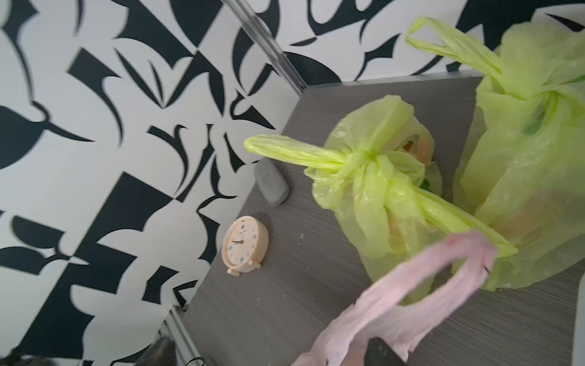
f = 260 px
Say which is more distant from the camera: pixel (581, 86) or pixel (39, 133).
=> When pixel (581, 86) and pixel (39, 133) are compared by camera distance, the farther is pixel (39, 133).
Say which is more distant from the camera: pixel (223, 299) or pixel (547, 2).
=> When pixel (223, 299) and pixel (547, 2) are compared by camera distance, the farther is pixel (223, 299).
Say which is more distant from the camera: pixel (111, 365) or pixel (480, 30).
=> When pixel (111, 365) and pixel (480, 30) are compared by camera distance, the farther is pixel (111, 365).
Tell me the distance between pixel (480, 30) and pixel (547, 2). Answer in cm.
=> As the crow flies, pixel (480, 30) to pixel (547, 2) is 8.1 cm.
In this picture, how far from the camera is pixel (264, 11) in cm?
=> Looking through the camera, pixel (264, 11) is about 68.5 cm away.
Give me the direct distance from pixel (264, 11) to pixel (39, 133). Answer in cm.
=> The Euclidean distance from pixel (264, 11) to pixel (39, 133) measures 55.5 cm.
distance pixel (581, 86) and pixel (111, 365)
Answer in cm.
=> Pixel (111, 365) lies at a distance from pixel (581, 86) of about 96.1 cm.
